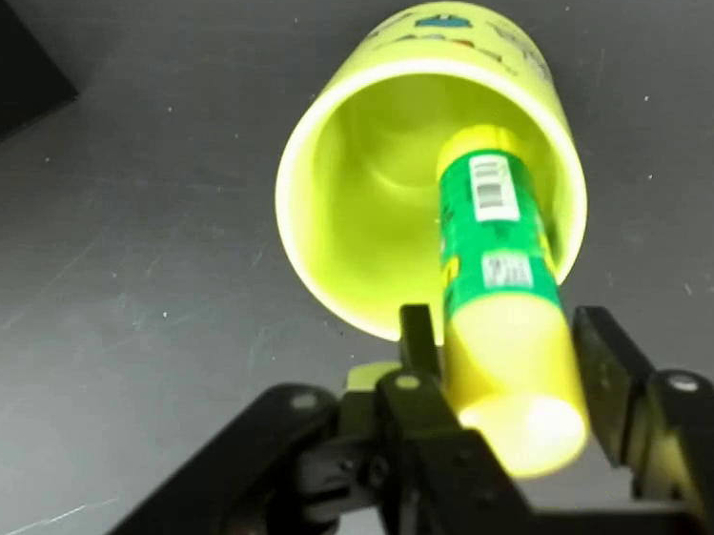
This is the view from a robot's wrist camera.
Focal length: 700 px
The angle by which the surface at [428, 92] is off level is 1°.
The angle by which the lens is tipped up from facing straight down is 31°.
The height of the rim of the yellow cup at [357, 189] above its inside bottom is 0.09m.
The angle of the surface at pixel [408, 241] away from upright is 5°.
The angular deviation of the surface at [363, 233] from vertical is 3°.
